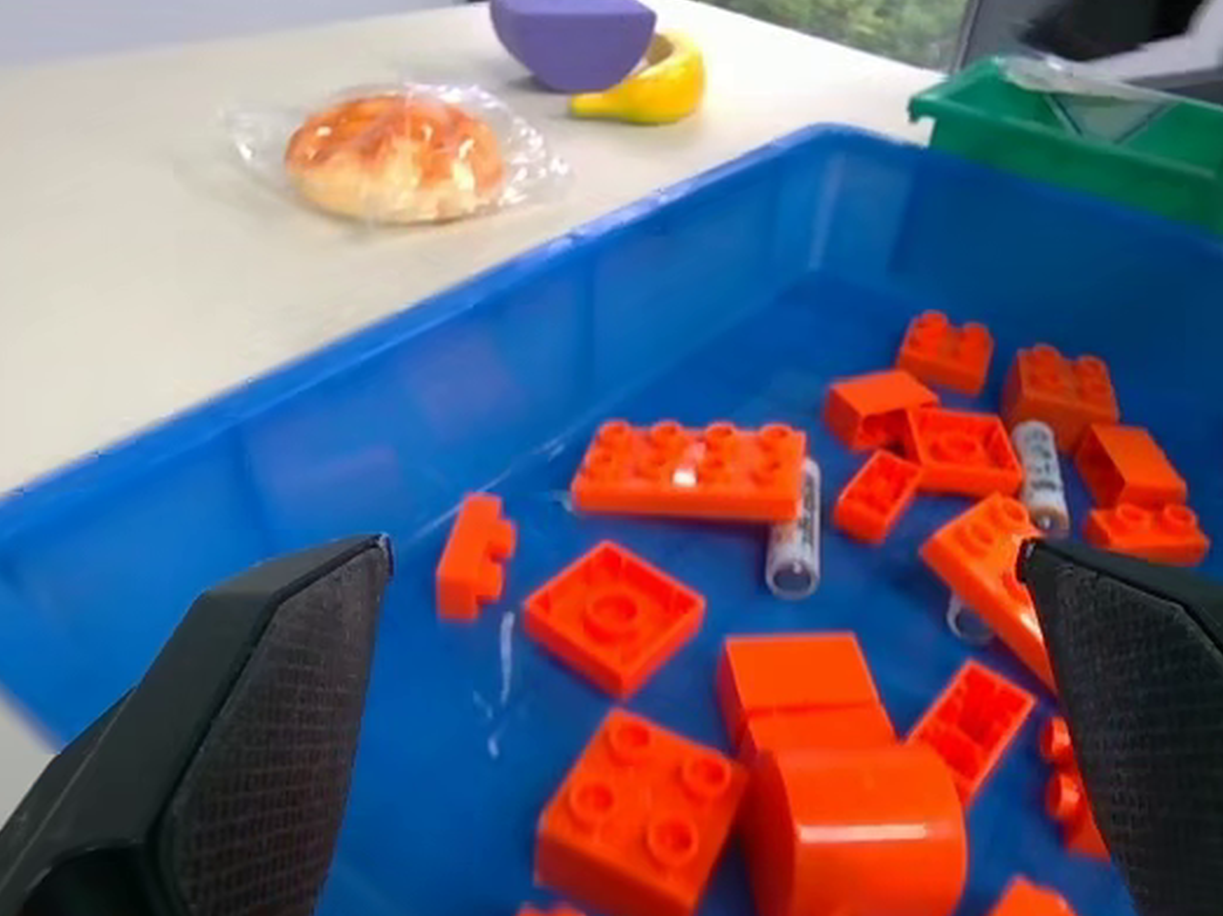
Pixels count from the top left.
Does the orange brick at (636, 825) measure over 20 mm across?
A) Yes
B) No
A) Yes
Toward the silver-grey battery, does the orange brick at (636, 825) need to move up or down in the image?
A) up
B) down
A) up
